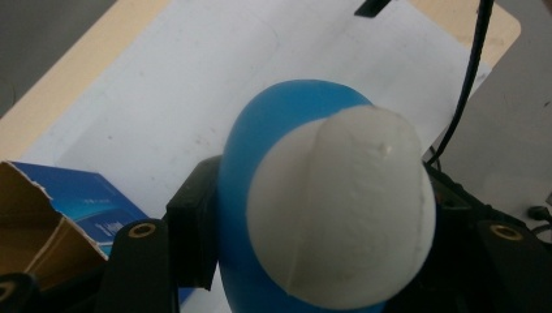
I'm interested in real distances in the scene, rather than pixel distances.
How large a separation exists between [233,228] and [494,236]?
0.06m

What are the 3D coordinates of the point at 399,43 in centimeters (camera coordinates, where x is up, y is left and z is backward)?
(19.5, -21.1, -48.3)

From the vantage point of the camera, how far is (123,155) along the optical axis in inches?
18.46

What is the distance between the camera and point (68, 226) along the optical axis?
0.31 metres

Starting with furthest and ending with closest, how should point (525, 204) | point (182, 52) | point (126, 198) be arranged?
point (525, 204), point (182, 52), point (126, 198)

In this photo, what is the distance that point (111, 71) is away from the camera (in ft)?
1.59

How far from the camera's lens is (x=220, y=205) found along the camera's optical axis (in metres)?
0.08

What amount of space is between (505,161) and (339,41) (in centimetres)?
103.3

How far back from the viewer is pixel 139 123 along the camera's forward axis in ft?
1.55

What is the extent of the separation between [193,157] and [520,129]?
1288mm

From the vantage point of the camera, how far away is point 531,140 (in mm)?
1111

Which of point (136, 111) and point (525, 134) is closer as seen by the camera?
point (136, 111)

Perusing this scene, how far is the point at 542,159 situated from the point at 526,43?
47.5 centimetres

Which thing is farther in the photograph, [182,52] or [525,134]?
[525,134]

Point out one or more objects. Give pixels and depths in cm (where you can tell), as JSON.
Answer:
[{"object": "box", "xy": [57, 208], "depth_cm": 29.8}, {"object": "bottle", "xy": [259, 150]}]

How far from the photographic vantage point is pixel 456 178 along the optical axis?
3.628ft

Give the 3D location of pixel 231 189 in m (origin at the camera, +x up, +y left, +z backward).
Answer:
(-0.009, 0.012, -0.078)

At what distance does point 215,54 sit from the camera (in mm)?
485
